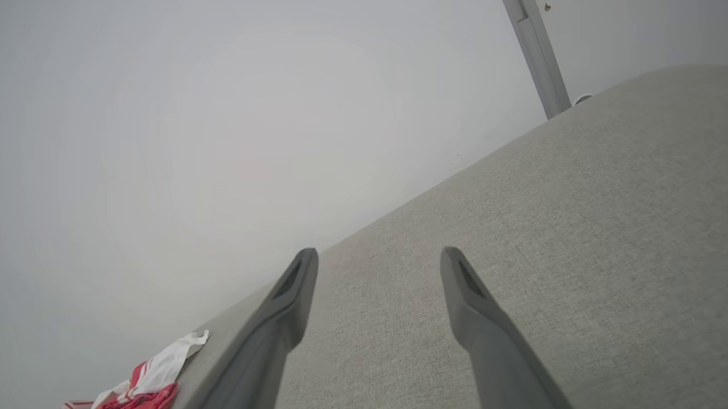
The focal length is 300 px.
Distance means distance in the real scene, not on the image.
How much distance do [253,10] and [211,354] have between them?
519 mm

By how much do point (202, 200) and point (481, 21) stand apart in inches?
22.60

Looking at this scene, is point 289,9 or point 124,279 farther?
point 124,279

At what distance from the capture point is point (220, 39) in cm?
45.7

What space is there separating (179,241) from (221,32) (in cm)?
40.1

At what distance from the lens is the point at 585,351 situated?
0.165 m

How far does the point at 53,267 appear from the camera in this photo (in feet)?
2.069

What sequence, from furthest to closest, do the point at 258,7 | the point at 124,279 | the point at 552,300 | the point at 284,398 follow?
the point at 124,279 > the point at 258,7 > the point at 284,398 > the point at 552,300

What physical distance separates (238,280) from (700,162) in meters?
0.714

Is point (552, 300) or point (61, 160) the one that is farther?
point (61, 160)

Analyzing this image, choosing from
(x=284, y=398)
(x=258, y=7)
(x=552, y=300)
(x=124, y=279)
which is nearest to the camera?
(x=552, y=300)

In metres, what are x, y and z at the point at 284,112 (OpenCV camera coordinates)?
(-0.136, -0.156, 0.515)

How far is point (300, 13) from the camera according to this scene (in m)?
0.449

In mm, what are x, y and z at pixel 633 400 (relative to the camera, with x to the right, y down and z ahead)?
(134, 97, 140)

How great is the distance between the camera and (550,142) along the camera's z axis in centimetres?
31.4

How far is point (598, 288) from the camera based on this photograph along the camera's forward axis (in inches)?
7.22

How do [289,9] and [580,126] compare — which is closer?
[580,126]

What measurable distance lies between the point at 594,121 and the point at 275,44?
0.441m

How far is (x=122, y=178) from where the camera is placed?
0.551m

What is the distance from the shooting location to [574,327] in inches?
6.96

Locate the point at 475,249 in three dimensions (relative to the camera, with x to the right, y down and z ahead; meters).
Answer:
(0.099, 0.040, 0.267)

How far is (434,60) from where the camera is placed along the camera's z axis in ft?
1.578

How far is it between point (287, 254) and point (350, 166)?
9.12 inches
